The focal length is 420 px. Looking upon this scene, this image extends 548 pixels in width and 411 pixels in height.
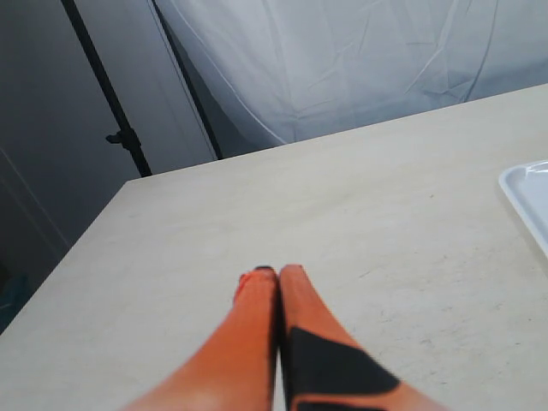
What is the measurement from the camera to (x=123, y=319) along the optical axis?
0.447 metres

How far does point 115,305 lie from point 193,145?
2.299ft

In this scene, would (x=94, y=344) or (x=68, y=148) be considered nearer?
(x=94, y=344)

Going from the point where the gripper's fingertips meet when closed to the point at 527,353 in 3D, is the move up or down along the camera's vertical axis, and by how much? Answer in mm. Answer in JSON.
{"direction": "down", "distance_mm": 84}

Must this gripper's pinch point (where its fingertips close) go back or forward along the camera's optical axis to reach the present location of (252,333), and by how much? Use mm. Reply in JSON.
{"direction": "back", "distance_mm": 38}

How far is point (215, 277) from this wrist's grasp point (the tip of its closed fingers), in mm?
358

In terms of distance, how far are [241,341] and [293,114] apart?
0.754 meters

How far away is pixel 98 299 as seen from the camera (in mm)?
493

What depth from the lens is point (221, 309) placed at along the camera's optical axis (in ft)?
1.371

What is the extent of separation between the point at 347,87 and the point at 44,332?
60.0 centimetres

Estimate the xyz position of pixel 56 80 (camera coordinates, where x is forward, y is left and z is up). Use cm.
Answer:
(113.2, 57.3, 28.3)

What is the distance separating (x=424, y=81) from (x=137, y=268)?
57.1 cm

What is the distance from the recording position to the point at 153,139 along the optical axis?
114.9cm

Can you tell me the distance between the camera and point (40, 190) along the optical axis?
1.380 m

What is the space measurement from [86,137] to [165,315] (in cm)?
93.5

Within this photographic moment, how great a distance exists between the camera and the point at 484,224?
420 mm

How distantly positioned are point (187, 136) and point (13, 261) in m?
0.853

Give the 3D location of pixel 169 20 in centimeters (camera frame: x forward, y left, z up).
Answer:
(77.1, 18.8, 30.2)

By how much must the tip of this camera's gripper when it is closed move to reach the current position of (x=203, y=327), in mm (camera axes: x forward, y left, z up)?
(284, 68, -103)

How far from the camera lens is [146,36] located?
997 millimetres

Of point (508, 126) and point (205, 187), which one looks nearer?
point (508, 126)

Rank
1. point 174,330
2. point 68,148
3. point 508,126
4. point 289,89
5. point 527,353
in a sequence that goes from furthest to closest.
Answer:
point 68,148
point 289,89
point 508,126
point 174,330
point 527,353

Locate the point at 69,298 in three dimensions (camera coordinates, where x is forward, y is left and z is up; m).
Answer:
(0.514, 0.245, -0.135)

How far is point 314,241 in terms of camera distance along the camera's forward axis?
0.471 m

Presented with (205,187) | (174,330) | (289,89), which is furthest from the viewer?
(289,89)

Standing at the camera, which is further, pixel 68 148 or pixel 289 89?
pixel 68 148

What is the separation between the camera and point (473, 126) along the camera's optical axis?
606 millimetres
